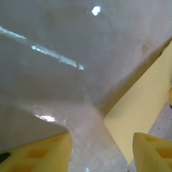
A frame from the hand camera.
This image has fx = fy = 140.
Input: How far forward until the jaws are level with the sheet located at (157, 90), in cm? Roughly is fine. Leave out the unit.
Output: 7
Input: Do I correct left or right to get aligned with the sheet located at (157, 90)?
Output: right
